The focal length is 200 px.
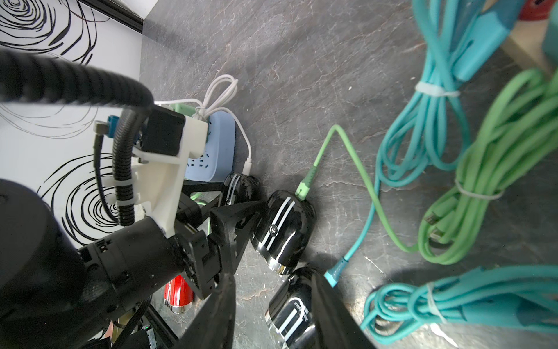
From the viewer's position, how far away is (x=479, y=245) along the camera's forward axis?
0.121 metres

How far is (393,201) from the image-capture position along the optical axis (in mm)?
152

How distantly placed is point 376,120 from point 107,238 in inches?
8.99

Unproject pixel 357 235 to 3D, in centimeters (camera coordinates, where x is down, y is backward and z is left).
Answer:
(4.9, -16.7, -7.3)

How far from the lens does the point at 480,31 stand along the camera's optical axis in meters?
0.080

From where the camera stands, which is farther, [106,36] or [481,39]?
[106,36]

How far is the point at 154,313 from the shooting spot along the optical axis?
420 millimetres

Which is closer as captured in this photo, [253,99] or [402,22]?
[402,22]

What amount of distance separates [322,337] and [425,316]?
0.277 ft

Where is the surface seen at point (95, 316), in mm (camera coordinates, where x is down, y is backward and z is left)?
(85, -124, 113)

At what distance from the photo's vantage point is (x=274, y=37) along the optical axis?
0.242m

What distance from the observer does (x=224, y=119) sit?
26.3 cm

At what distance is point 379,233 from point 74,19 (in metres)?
0.847

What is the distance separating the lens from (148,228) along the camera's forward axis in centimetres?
15.7

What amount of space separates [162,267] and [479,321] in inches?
7.82

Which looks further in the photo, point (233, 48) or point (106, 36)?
point (106, 36)

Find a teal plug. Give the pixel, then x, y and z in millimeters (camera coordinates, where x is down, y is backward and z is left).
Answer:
(333, 274), at (79, -164, -51)

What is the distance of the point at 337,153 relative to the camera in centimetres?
18.3
